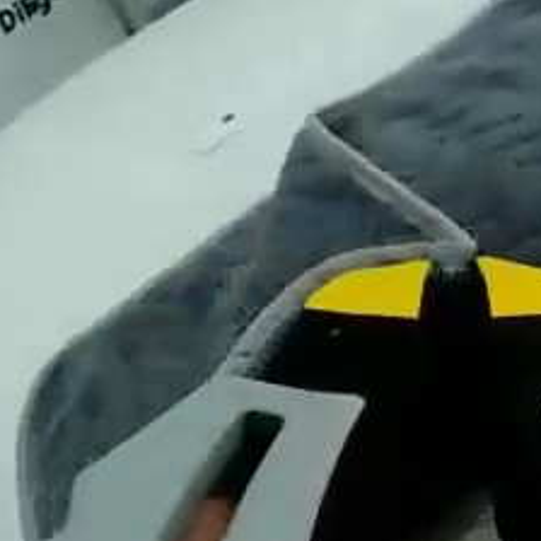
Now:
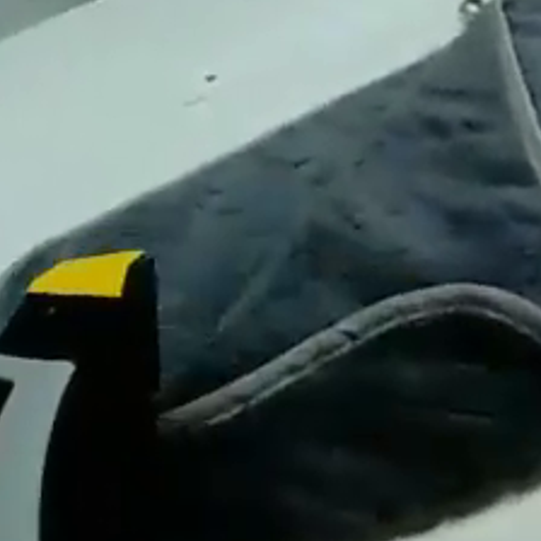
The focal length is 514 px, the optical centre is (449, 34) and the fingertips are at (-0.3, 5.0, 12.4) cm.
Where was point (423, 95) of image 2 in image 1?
[456, 103]
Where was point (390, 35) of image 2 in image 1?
[415, 27]
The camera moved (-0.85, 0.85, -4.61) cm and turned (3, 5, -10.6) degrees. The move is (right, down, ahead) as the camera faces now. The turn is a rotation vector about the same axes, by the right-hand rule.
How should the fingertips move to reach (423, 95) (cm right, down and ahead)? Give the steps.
Same point in image 1: (456, 103)
Lens distortion: small
With the camera's turn undone = (456, 103) rotated by (-3, -5, 10.6) degrees = (396, 127)
Shift in y = 127 - 95 = 32 px
Pixels from centre = 127 - 34 = 93 px
Depth = (focal length * move down - pixels from centre * move ahead) / shift = (514 * 0.85 - 93 * (-4.61)) / 32 = (436.9 - (-428.73)) / 32 = 865.63 / 32 = 27.1 cm
Right of the camera = (x - centre x) * depth / focal length = (423 - 449) * 27.1 / 514 = -1.4 cm
Down from the camera = (y - centre y) * depth / focal length = (95 - 34) * 27.1 / 514 = 3.2 cm
Offset = (right, down, depth) - fingertips = (-1.4, 3.2, 27.1) - (-0.3, 5.0, 12.4) = (-1.1, -1.8, 14.7) cm
Between the fingers? no
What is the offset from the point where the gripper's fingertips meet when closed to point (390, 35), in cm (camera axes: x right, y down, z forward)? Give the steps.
Same point in image 1: (415, 27)
Lens distortion: small
With the camera's turn undone = (415, 27) rotated by (-3, -5, 10.6) degrees = (369, 43)
Shift in x = 369 - 390 = -21 px
Pixels from centre = 369 - 449 = -80 px
Depth = (focal length * move right - pixels from centre * move ahead) / shift = (514 * (-0.85) - (-80) * (-4.61)) / (-21) = (-436.9 - 368.8) / (-21) = -805.7 / (-21) = 38.4 cm
Right of the camera = (x - centre x) * depth / focal length = (390 - 449) * 38.4 / 514 = -4.4 cm
Down from the camera = (y - centre y) * depth / focal length = (35 - 34) * 38.4 / 514 = 0.1 cm
Offset = (right, down, depth) - fingertips = (-4.4, 0.1, 38.4) - (-0.3, 5.0, 12.4) = (-4.1, -4.9, 26.0) cm
Between the fingers? no
